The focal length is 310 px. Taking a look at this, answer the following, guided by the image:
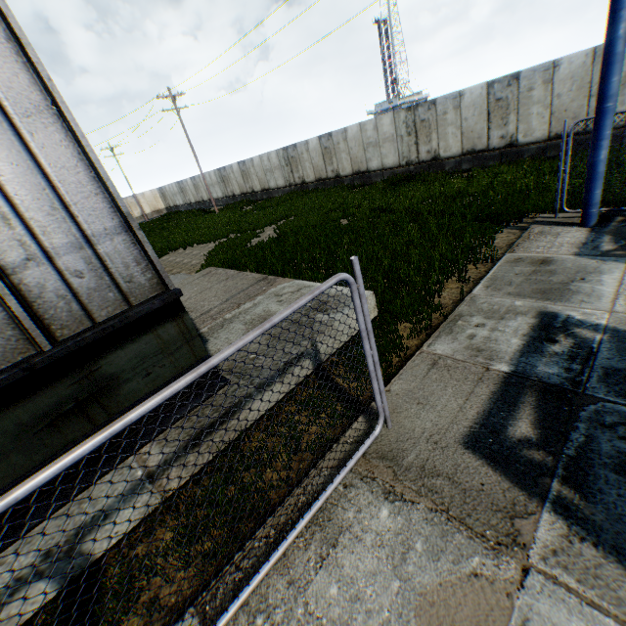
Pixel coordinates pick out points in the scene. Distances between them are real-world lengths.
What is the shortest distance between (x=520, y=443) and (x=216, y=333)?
5095mm

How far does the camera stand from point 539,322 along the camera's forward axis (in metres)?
4.77

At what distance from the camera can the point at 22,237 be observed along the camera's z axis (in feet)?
10.9

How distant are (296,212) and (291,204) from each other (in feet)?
9.32

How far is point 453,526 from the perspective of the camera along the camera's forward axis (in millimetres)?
2758

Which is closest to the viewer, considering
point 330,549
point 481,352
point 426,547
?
point 426,547

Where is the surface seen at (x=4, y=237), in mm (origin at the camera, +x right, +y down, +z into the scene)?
(-3183, -782, 3229)

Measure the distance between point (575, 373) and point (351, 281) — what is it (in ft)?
10.5

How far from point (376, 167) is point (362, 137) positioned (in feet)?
6.59

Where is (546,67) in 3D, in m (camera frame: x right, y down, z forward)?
(9.49, -9.96, 12.73)

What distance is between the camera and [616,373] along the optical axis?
12.0 feet

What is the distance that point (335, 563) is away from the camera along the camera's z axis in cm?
274

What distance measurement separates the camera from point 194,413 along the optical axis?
4227 mm

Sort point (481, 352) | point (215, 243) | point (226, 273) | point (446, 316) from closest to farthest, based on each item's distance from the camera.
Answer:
point (481, 352), point (446, 316), point (226, 273), point (215, 243)

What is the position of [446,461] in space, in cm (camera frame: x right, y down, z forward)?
(140, 155, 328)

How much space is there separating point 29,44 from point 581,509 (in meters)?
6.92

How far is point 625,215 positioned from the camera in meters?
7.12

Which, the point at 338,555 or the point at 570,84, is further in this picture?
the point at 570,84

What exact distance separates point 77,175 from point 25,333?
185 cm

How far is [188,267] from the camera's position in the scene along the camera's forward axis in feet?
47.4

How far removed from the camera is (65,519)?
3273mm

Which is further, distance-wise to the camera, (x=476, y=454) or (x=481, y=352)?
(x=481, y=352)

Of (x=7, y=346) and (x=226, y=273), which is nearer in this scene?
(x=7, y=346)
